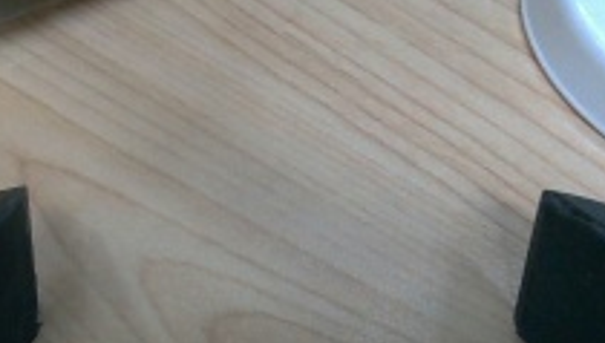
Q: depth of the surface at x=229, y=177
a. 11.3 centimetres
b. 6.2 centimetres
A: a
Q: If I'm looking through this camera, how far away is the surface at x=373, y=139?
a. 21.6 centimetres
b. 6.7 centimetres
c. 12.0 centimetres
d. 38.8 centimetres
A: c
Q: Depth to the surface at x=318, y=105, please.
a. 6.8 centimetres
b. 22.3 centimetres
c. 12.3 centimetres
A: c
